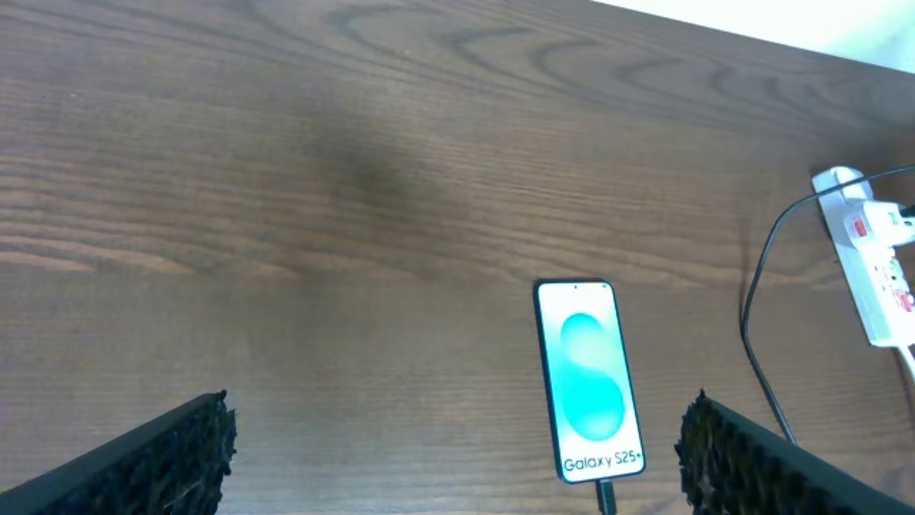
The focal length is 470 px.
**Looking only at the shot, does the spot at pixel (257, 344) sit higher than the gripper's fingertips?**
Yes.

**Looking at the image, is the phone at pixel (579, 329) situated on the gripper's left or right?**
Right, that's it.

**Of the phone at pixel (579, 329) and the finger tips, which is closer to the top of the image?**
The phone at pixel (579, 329) is closer to the top edge than the finger tips.

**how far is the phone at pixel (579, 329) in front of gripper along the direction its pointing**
Around 9.9 inches forward.

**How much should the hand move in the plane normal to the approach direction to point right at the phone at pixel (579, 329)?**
Move 3.9 inches right and 6.0 inches down.

